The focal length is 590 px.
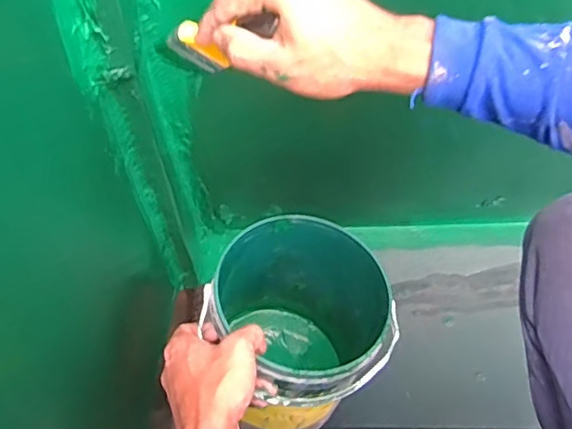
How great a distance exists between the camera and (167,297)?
899 mm

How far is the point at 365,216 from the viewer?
1025 mm

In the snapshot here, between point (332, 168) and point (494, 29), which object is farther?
point (332, 168)

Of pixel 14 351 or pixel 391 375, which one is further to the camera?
pixel 391 375

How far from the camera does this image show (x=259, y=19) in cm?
38.6

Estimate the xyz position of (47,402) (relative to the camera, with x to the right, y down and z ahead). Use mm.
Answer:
(-303, 238, 759)

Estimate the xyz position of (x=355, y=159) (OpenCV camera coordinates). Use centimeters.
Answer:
(12.0, -9.6, 101.4)

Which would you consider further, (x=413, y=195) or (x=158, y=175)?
(x=413, y=195)

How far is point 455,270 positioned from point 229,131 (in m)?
0.443

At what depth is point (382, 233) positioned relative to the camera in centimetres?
100.1

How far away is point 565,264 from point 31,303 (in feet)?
2.053

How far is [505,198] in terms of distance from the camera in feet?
3.084

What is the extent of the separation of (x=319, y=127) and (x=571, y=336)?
0.594 metres

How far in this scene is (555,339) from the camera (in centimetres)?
52.0

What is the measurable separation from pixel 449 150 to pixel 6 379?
729 mm

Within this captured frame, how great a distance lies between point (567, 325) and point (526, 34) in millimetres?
265

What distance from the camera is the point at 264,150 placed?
1.023 meters

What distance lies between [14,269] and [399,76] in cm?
57.9

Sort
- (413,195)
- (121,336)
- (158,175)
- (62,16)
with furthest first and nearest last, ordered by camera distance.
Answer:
(413,195)
(121,336)
(158,175)
(62,16)

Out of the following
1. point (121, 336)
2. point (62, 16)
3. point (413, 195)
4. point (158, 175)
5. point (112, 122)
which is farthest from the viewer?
point (413, 195)

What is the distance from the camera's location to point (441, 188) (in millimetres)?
990

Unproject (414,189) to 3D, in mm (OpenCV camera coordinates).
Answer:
(220, -43, 1003)

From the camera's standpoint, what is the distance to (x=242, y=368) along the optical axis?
477mm
